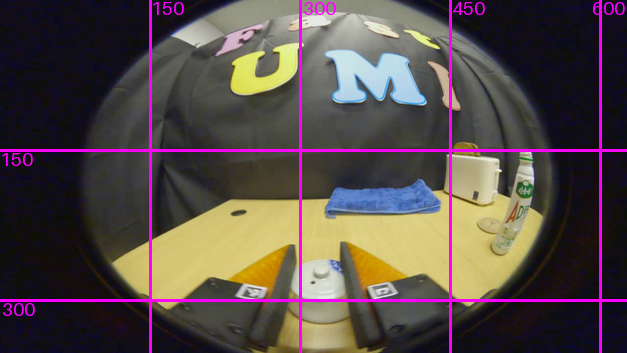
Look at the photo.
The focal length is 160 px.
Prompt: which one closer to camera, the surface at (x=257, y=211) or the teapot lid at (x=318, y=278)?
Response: The teapot lid at (x=318, y=278) is closest.

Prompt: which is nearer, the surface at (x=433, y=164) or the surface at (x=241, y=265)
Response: The surface at (x=241, y=265) is nearer the lens.

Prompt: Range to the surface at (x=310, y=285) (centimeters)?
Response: It's about 10.3 cm away.

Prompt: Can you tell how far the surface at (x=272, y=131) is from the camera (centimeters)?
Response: It's 53.7 cm away.

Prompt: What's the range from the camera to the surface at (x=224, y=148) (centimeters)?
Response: That's 56.3 cm.

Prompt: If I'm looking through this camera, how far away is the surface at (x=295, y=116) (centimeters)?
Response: 52.0 cm, roughly.

